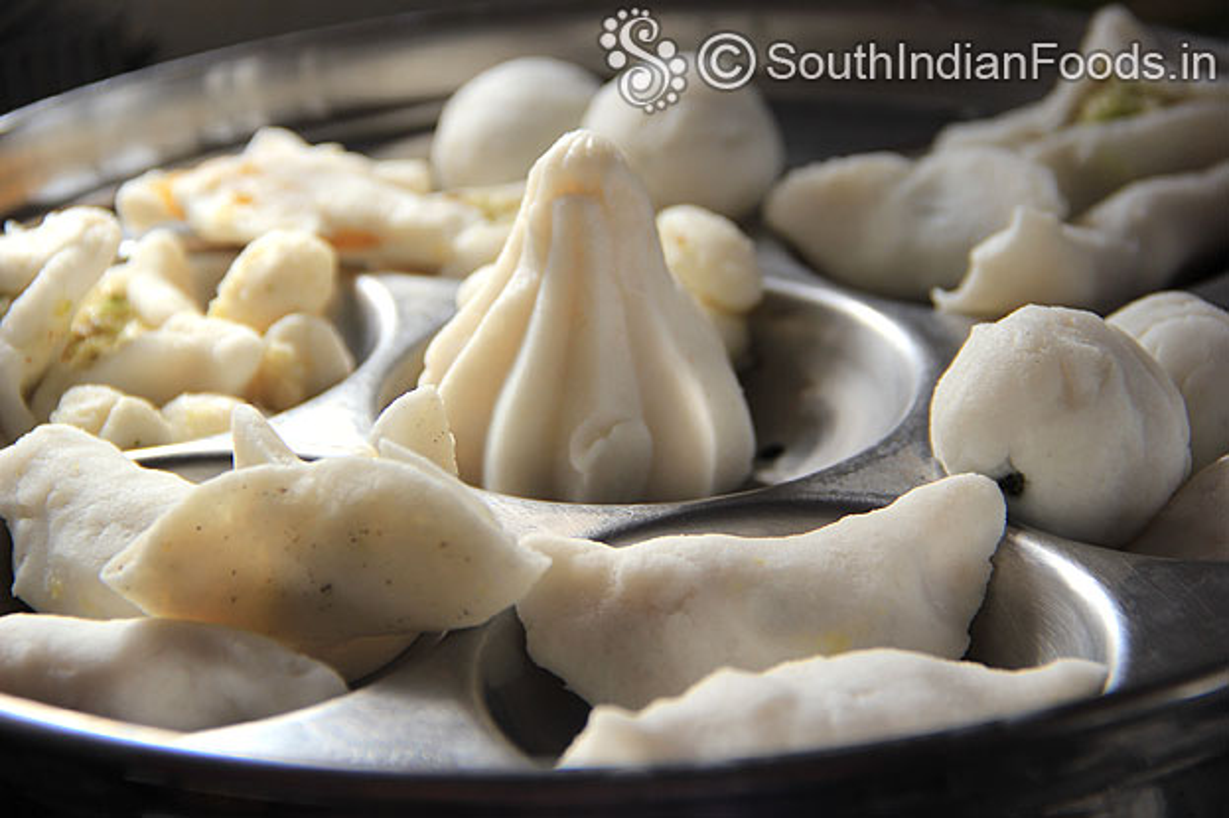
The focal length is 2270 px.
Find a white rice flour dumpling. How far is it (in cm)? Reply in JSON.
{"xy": [762, 594], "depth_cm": 27.8}
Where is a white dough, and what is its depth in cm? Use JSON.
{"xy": [825, 706], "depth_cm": 25.0}
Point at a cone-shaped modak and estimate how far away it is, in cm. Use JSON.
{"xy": [590, 351], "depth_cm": 32.7}
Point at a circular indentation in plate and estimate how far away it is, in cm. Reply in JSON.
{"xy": [801, 379], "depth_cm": 37.9}
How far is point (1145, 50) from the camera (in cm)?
42.2
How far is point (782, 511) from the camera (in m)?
0.31
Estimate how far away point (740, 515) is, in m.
0.31
